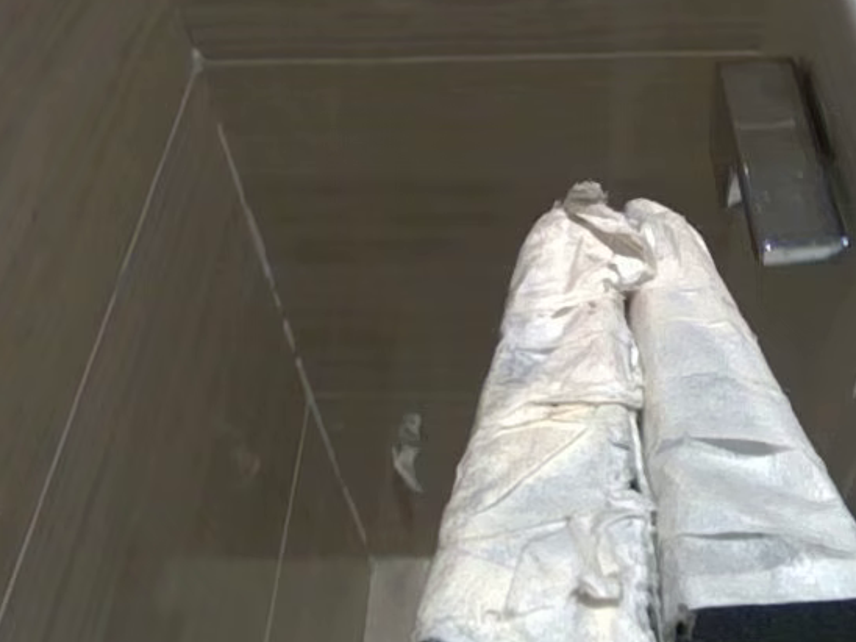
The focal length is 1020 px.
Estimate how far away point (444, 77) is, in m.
0.573
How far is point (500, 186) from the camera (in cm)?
63.8
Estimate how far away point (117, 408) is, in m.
0.457
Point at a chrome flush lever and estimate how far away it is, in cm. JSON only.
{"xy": [780, 163], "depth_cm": 31.5}
